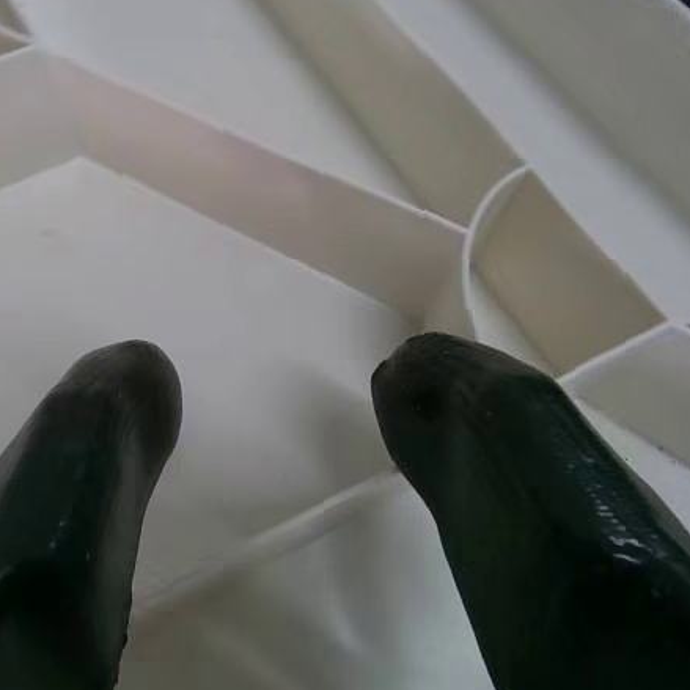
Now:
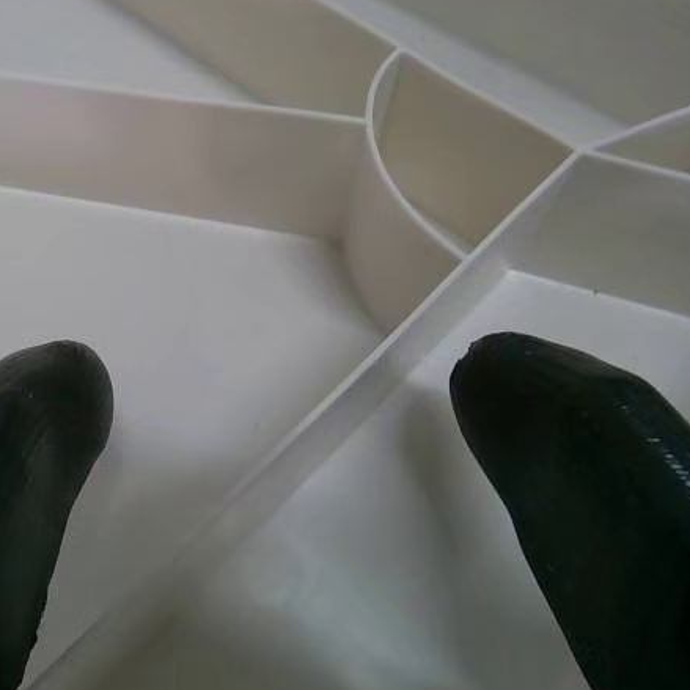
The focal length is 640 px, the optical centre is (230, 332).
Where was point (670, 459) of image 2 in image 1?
on the gripper
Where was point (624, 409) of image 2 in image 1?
on the gripper
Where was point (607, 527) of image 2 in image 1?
on the gripper
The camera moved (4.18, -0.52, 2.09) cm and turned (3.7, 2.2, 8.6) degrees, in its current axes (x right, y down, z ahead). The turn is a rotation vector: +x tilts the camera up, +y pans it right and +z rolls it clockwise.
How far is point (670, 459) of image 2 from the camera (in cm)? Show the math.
In image 1: it moves with the camera, so can't triangulate
Depth: about 6.0 cm
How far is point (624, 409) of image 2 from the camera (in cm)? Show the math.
In image 1: it moves with the camera, so can't triangulate
Depth: about 6.6 cm
